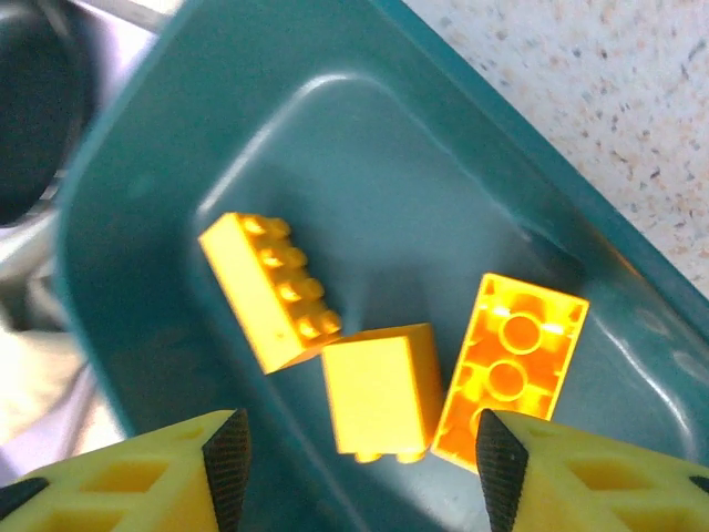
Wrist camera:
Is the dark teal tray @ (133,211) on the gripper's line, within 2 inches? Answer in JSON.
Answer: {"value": false}
